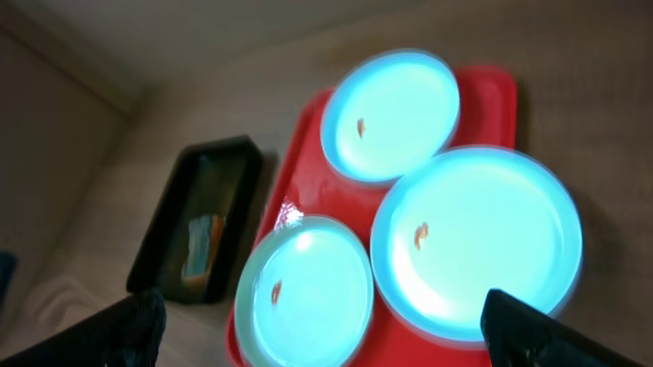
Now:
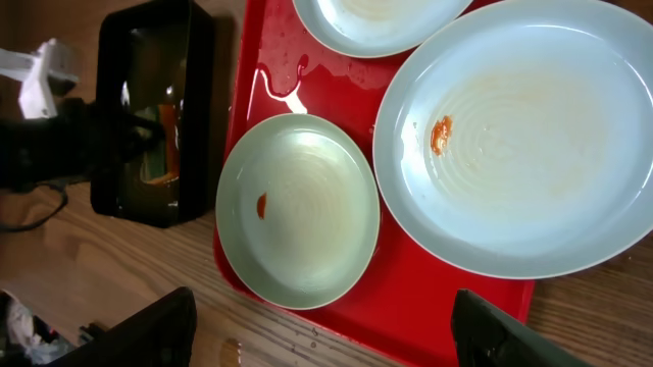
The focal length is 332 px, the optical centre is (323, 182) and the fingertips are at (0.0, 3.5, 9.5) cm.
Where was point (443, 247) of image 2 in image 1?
[421, 320]
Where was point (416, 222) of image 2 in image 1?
[402, 300]
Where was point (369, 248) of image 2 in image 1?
[362, 325]
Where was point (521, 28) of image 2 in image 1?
[472, 169]
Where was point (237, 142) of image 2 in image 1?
[264, 237]
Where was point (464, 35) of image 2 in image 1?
[436, 169]
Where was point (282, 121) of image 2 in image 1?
[304, 222]
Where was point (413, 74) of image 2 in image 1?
[401, 193]
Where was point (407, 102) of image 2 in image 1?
[396, 211]
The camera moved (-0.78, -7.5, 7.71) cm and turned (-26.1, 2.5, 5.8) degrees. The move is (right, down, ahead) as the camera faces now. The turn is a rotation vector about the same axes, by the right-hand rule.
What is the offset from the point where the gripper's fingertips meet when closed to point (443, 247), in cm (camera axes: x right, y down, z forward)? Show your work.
Match in image 1: (421, 320)
Lens distortion: small
Without the rotation = (421, 320) rotated by (26.1, -2.5, -5.8) degrees = (404, 152)
Parallax in y = 152 - 247 = -95 px
Pixels from centre = 152 - 182 = -30 px
Depth = (focal length * move down - pixels from centre * move ahead) / parallax = (332 * (-7.5) - (-30) * 7.71) / (-95) = (-2490 - (-231.3)) / (-95) = -2258.7 / (-95) = 23.8 cm
Right of the camera = (x - centre x) * depth / focal length = (443 - 323) * 23.8 / 332 = 8.6 cm
Down from the camera = (y - centre y) * depth / focal length = (247 - 182) * 23.8 / 332 = 4.7 cm
Offset = (right, down, depth) - fingertips = (8.6, 4.7, 23.8) - (0.0, 3.5, 9.5) = (8.6, 1.2, 14.3) cm
Between the fingers? no
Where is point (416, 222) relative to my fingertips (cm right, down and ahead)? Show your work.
Match in image 1: (402, 300)
Lens distortion: small
Without the rotation = (402, 300) rotated by (26.1, -2.5, -5.8) degrees = (387, 137)
Parallax in y = 137 - 222 = -85 px
Pixels from centre = 137 - 182 = -45 px
Depth = (focal length * move down - pixels from centre * move ahead) / parallax = (332 * (-7.5) - (-45) * 7.71) / (-85) = (-2490 - (-346.95)) / (-85) = -2143.05 / (-85) = 25.2 cm
Right of the camera = (x - centre x) * depth / focal length = (416 - 323) * 25.2 / 332 = 7.1 cm
Down from the camera = (y - centre y) * depth / focal length = (222 - 182) * 25.2 / 332 = 3.0 cm
Offset = (right, down, depth) - fingertips = (7.1, 3.0, 25.2) - (0.0, 3.5, 9.5) = (7.1, -0.5, 15.7) cm
Between the fingers? no
